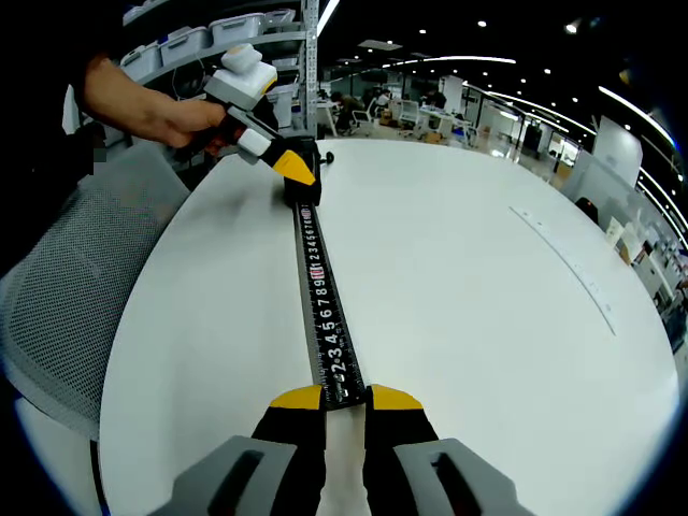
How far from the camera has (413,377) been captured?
0.133 meters

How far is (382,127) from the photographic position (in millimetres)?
4054

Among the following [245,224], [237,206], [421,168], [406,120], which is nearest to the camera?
[245,224]

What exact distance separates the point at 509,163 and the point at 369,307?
93.3 cm

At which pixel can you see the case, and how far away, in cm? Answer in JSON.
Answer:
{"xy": [309, 195], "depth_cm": 26.2}

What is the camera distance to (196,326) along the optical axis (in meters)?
0.148

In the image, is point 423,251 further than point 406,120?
No

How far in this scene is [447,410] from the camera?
11.6 centimetres

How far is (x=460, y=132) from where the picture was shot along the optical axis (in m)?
3.635

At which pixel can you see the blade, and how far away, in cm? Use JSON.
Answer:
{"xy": [320, 296], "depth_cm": 16.0}

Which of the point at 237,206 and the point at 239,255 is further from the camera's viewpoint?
the point at 237,206

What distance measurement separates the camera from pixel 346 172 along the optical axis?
1.206ft

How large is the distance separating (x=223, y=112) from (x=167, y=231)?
0.182 metres

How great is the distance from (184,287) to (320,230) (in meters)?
0.146

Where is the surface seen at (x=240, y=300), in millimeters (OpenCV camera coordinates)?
(-87, 21, 169)

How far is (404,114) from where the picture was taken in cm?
368.1

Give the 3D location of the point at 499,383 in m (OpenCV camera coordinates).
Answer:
(0.111, 0.079, 0.125)

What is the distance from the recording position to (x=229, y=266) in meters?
0.197

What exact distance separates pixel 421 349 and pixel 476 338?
50mm
